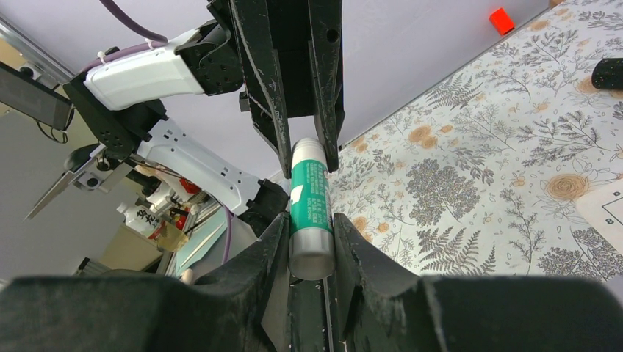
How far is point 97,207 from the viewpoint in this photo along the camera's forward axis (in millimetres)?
2206

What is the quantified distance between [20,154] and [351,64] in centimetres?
188.2

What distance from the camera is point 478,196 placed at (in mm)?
443

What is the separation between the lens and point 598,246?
0.317m

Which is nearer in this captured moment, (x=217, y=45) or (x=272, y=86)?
(x=272, y=86)

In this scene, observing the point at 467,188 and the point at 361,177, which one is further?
the point at 361,177

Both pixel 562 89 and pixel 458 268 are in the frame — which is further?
pixel 562 89

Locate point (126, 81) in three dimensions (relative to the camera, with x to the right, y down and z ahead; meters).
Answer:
(-0.230, -0.121, 0.385)

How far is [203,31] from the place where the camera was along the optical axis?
33.5 centimetres

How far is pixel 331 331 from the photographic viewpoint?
45.9cm

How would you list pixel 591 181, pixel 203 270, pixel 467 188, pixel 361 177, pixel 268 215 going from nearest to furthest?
pixel 591 181 → pixel 467 188 → pixel 268 215 → pixel 361 177 → pixel 203 270

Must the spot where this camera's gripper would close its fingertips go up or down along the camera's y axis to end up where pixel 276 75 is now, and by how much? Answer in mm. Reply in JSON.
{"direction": "up", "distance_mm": 80}

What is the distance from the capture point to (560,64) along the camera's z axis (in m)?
0.502

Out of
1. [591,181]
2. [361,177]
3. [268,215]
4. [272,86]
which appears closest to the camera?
[272,86]

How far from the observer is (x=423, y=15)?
27.05 inches

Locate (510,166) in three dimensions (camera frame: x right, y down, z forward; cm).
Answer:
(27.4, -1.8, 44.2)

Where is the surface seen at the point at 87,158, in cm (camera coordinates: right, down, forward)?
(-51.3, -4.9, 70.9)

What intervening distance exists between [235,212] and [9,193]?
2001 millimetres

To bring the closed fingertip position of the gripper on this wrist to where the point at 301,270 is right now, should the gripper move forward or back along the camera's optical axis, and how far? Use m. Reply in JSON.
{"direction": "back", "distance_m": 0.024}

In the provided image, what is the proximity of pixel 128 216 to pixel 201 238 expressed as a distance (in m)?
0.239

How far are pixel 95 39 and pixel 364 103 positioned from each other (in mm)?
626

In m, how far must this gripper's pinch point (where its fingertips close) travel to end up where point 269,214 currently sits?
0.414

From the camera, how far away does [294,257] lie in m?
0.122

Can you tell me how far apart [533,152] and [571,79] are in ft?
0.471

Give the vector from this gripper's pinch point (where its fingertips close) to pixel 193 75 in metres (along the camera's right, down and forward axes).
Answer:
(-0.130, -0.132, 0.193)

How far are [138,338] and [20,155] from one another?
224.7 centimetres

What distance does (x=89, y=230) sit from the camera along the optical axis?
216.1 cm
